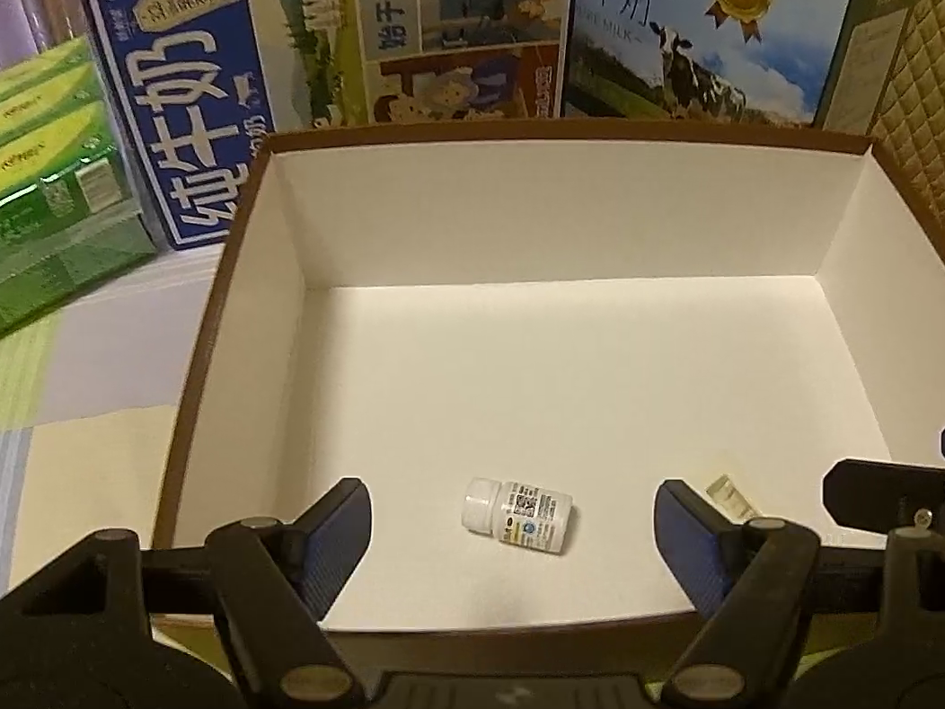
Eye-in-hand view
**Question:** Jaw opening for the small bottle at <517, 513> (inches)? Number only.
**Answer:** 1.1

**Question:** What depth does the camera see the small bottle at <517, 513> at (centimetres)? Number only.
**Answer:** 28.9

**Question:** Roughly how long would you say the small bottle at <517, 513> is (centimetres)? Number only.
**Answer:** 4.7

